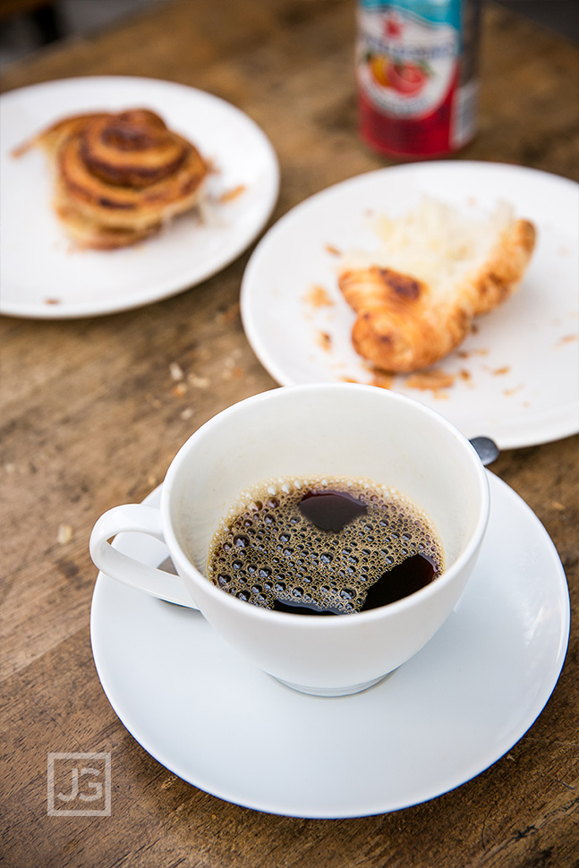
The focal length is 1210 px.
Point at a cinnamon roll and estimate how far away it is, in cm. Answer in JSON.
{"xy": [121, 174], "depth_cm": 59.1}
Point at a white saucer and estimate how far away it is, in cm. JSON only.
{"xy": [359, 727], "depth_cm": 36.2}
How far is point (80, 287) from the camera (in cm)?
56.5
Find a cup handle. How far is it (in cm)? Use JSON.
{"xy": [129, 564], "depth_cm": 37.6}
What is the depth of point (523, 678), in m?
0.366
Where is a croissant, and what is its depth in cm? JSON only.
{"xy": [433, 285], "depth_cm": 50.7}
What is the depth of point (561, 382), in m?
0.481
